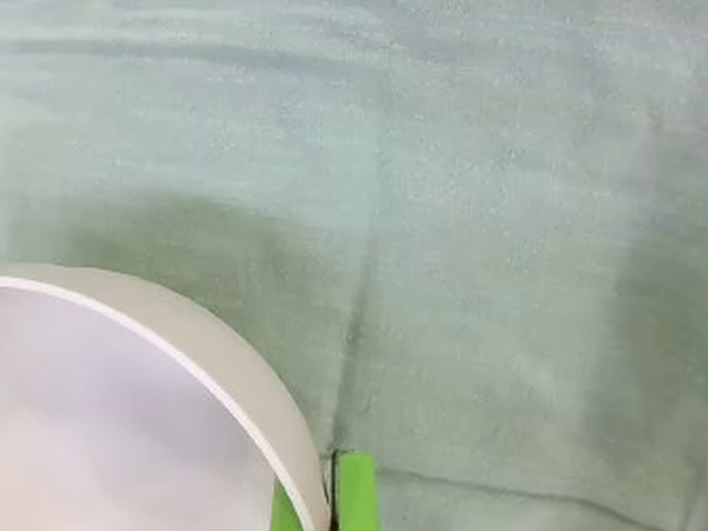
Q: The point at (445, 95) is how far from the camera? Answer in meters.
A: 0.162 meters
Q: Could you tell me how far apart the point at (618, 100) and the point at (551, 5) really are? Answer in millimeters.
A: 25 millimeters
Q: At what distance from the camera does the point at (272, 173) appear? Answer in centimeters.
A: 17.3 centimeters
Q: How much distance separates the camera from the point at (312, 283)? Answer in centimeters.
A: 17.7 centimeters
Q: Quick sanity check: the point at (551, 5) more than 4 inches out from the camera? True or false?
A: True
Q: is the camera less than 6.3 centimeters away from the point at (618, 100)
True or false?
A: False
